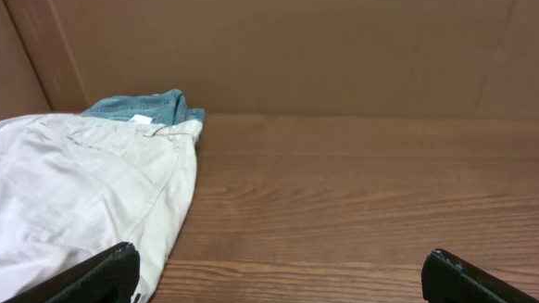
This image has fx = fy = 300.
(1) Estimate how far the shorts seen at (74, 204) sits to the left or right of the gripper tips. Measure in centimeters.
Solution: left: 23.0
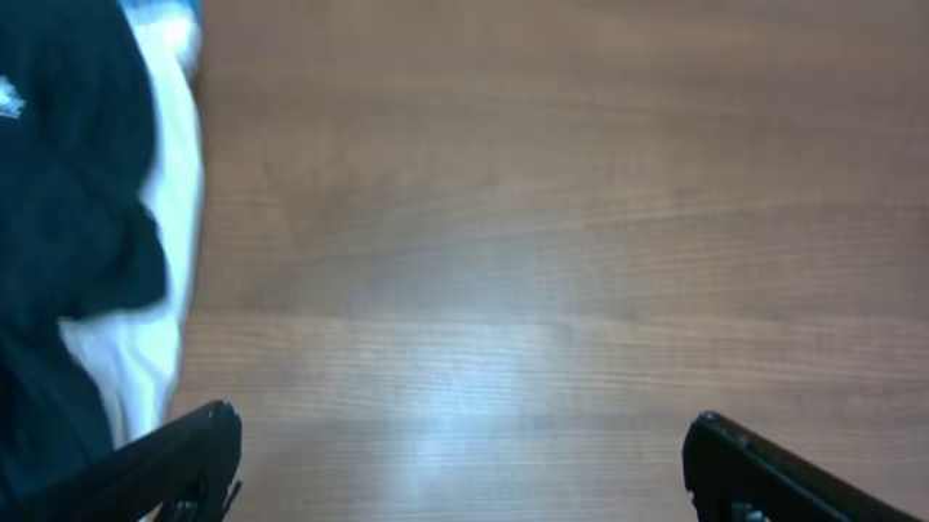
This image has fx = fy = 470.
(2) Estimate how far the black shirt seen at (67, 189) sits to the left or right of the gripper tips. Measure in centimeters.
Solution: left: 25.1
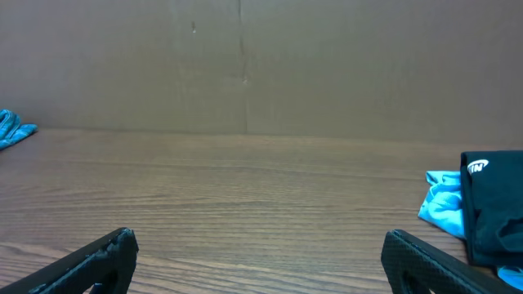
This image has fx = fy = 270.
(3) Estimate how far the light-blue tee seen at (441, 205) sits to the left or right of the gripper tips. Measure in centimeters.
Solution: right: 24.9
